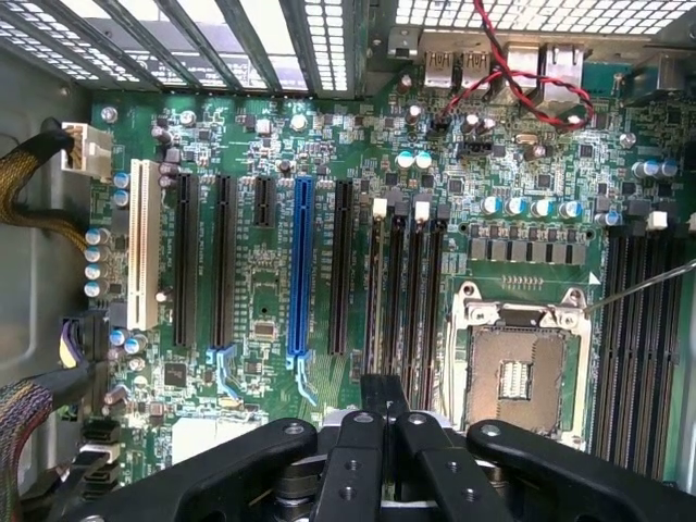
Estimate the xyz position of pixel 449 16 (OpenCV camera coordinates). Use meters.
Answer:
(0.042, -0.103, 0.175)

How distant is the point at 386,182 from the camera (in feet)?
0.735

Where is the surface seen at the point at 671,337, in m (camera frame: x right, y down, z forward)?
(0.172, 0.038, 0.224)

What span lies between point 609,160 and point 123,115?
257mm

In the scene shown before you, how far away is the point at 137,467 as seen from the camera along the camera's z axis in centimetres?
23.5

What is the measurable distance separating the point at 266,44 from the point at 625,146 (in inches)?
7.32

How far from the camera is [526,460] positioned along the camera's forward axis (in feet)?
0.304

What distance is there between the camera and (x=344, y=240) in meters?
0.221

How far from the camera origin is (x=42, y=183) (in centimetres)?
20.6

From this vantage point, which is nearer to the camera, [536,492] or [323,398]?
[536,492]

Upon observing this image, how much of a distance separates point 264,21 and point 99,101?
128 mm

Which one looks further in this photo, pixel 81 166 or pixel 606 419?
pixel 606 419

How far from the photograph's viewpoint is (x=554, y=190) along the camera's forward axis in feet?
0.730

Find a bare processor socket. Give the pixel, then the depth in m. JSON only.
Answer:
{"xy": [516, 370], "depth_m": 0.226}

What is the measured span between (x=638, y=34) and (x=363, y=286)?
16.6 centimetres

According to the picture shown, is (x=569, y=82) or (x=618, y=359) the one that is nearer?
(x=569, y=82)

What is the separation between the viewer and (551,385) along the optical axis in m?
0.227

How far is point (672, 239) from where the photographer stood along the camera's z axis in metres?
0.216
